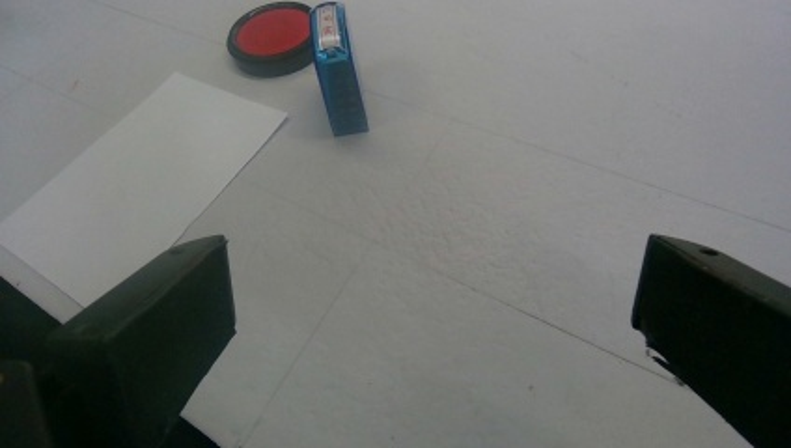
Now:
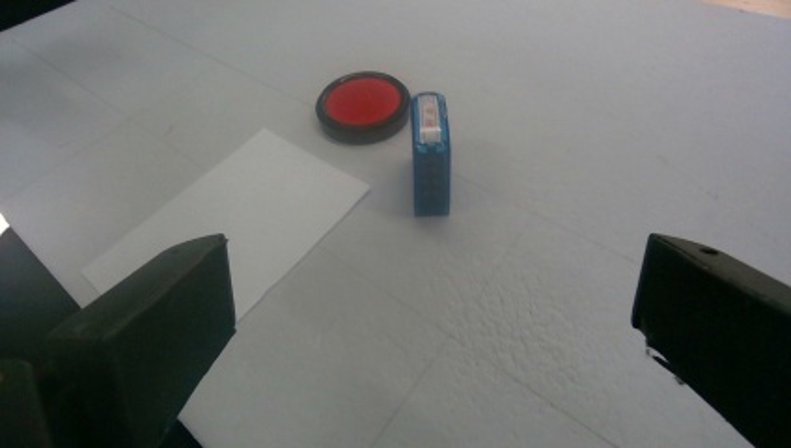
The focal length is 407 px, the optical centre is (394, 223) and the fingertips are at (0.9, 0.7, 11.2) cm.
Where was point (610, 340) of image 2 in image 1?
[528, 225]
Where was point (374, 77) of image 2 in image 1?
[283, 7]
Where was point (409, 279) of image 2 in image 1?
[331, 195]
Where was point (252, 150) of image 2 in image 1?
[165, 95]
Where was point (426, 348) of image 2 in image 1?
[350, 256]
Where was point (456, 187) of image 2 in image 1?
[373, 104]
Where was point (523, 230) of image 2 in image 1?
[442, 136]
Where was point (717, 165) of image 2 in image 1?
[628, 54]
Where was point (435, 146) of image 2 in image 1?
[335, 53]
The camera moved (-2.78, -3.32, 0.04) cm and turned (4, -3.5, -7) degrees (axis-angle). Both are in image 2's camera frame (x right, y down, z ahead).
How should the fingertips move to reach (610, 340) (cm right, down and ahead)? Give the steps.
In image 1: (528, 225)
Lens distortion: small
Corrected for the turn = (528, 225) rotated by (-4, 3.5, 7) degrees = (554, 272)
Shift in y = 272 - 340 = -68 px
Pixels from centre = 272 - 223 = 49 px
Depth = (focal length × move down - pixels from centre × move ahead) / shift = (407 × (-3.32) - 49 × 0.04) / (-68) = (-1351.24 - 1.96) / (-68) = -1353.2 / (-68) = 19.9 cm
Right of the camera ≈ 10.7 cm
Down from the camera ≈ 5.8 cm
From the fingertips = (right, down, depth) - fingertips = (10.7, 5.8, 19.9) - (0.9, 0.7, 11.2) = (9.8, 5.1, 8.7) cm
Between the fingers? no
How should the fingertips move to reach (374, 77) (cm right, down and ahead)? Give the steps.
In image 1: (283, 7)
Lens distortion: small
Corrected for the turn = (283, 7) rotated by (-4, 3.5, 7) degrees = (337, 35)
Shift in y = 35 - 77 = -42 px
Pixels from centre = 35 - 223 = -188 px
Depth = (focal length × move down - pixels from centre × move ahead) / shift = (407 × (-3.32) - (-188) × 0.04) / (-42) = (-1351.24 - (-7.52)) / (-42) = -1343.72 / (-42) = 32.0 cm
Right of the camera = (x - centre x) × depth / focal length = (374 - 394) × 32.0 / 407 = -1.6 cm
Down from the camera = (y - centre y) × depth / focal length = (77 - 223) × 32.0 / 407 = -11.5 cm
From the fingertips = (right, down, depth) - fingertips = (-1.6, -11.5, 32.0) - (0.9, 0.7, 11.2) = (-2.5, -12.2, 20.8) cm
Between the fingers? no
